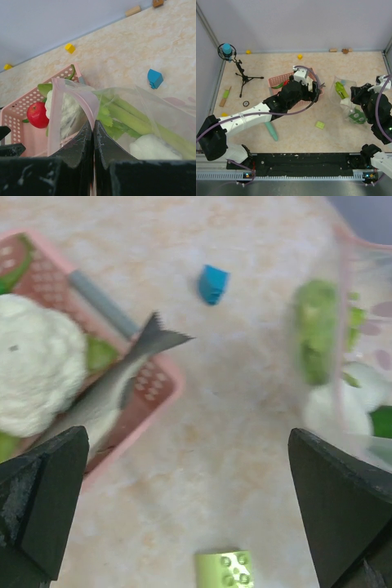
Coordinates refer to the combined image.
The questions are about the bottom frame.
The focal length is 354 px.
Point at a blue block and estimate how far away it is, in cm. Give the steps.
Location: (212, 283)
Edge pixels: (204, 302), (218, 269)
Span in pixels = √((218 − 204)² + (302 − 269)²) = 36 px
True span ≈ 4.2 cm
Distance = focal length × true span ÷ span in pixels = 354 × 4.2 ÷ 36 = 41.3 cm
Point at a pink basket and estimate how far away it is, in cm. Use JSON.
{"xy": [160, 388], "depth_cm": 32.6}
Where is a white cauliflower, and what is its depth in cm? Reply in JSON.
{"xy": [15, 363], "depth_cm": 26.5}
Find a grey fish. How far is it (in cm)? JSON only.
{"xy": [111, 388], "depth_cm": 28.5}
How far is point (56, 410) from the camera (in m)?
0.300
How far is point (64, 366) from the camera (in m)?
0.295
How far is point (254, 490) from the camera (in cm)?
37.3
